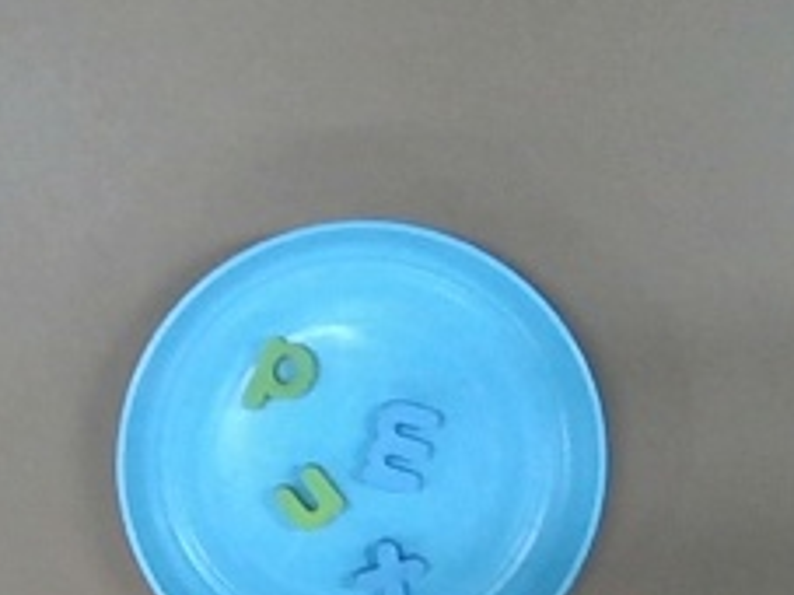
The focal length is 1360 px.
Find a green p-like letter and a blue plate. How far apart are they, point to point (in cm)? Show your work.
Green p-like letter: pixel (285, 372), depth ≈ 56.9 cm
Blue plate: pixel (362, 435), depth ≈ 57.4 cm
Gap across the image ≈ 4.2 cm
Depth gap = 57.4 - 56.9 = 0.5 cm
Straight-line distance = sqrt(gap across the image^2 + depth gap^2) = sqrt(4.2^2 + 0.5^2) = 4.2 cm
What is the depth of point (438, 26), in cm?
54.9
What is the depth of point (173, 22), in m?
0.550
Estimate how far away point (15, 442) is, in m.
0.581
